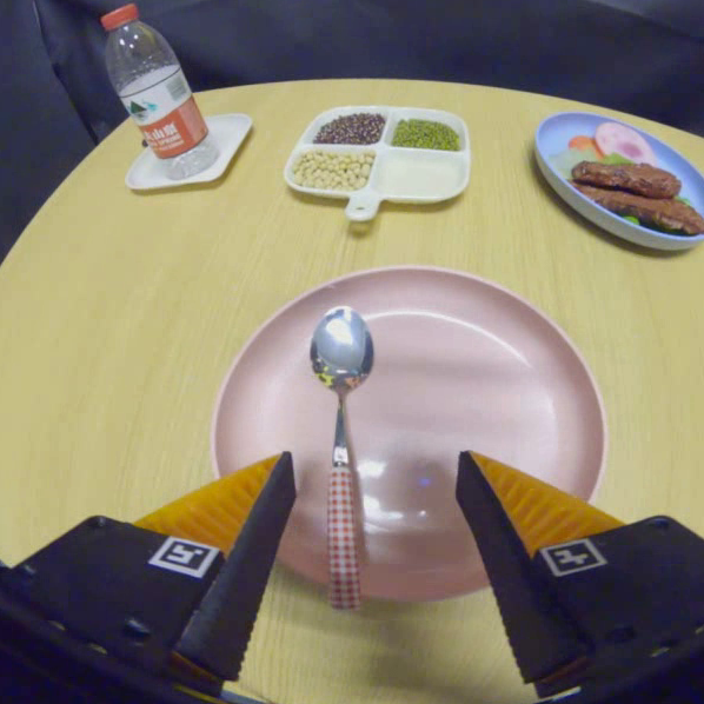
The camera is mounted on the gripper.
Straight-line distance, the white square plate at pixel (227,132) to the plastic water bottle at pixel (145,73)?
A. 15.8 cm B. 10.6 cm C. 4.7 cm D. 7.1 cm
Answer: A.
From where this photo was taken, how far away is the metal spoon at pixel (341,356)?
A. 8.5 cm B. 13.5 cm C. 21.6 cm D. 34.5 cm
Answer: C.
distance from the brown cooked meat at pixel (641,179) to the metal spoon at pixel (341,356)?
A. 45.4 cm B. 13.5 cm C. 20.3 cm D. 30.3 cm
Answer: D.
